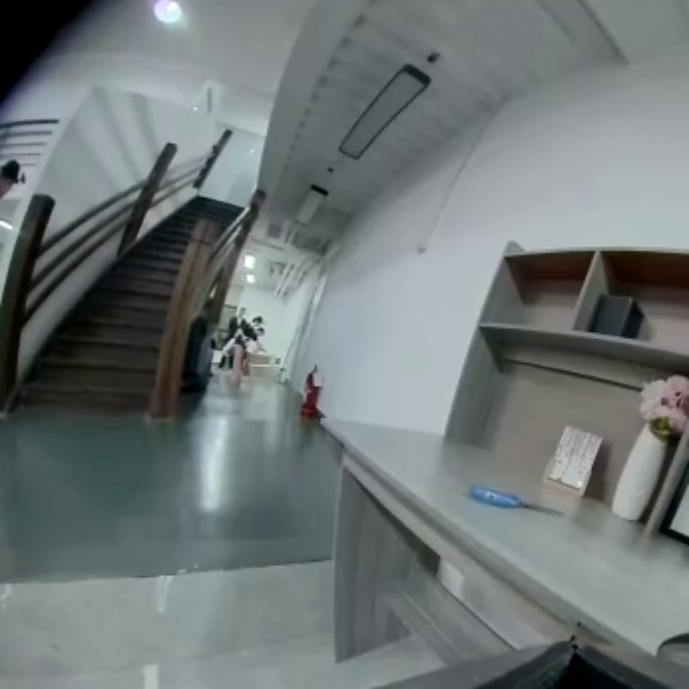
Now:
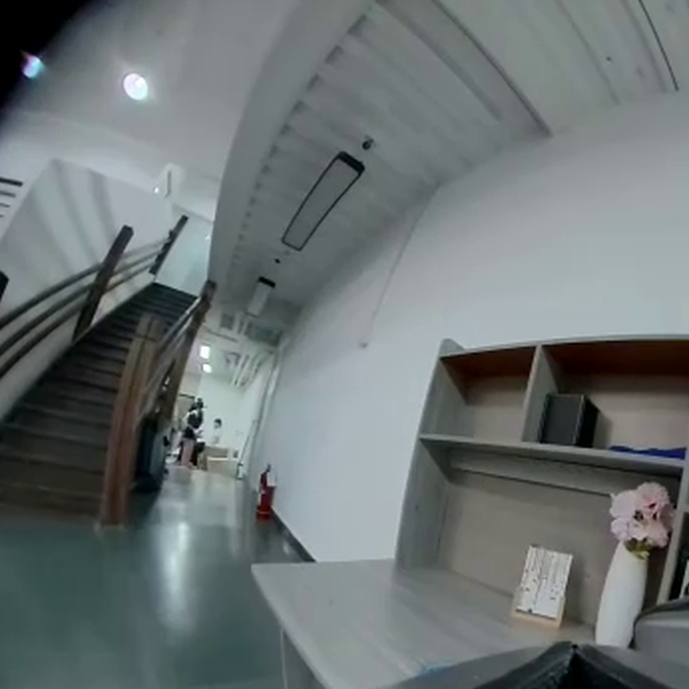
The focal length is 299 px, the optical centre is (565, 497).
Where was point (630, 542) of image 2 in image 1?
[654, 421]
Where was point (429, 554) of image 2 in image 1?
[474, 432]
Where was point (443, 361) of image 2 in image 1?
[506, 260]
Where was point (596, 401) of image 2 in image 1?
[641, 306]
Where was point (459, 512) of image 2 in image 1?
[504, 398]
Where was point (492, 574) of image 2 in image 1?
[529, 450]
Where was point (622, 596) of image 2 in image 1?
[639, 474]
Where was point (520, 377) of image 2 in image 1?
[575, 281]
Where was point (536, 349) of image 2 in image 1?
[594, 254]
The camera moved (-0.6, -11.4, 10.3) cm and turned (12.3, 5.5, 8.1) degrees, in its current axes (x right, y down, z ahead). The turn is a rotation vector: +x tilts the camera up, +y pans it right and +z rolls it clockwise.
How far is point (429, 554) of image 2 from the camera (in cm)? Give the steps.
Same point in image 1: (474, 432)
Lens distortion: too large to triangulate
Estimated depth: about 76.5 cm
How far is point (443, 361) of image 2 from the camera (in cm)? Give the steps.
Same point in image 1: (506, 260)
Lens distortion: too large to triangulate
Estimated depth: about 69.8 cm
